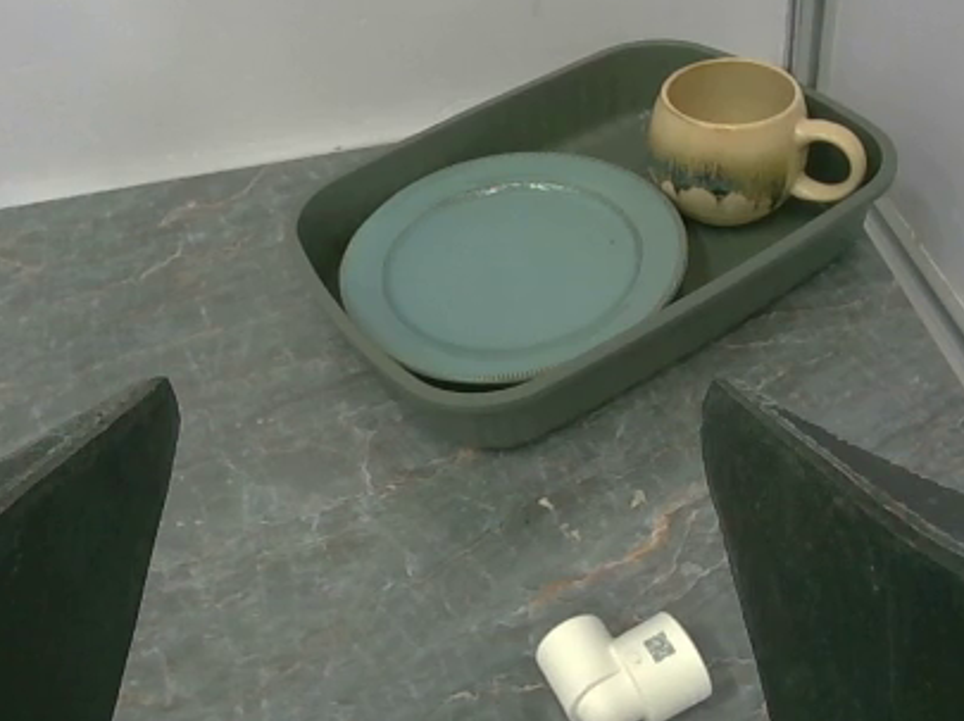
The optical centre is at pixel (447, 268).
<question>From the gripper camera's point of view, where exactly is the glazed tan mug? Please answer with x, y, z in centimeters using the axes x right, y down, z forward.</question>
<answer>(16.9, -8.4, 55.8)</answer>
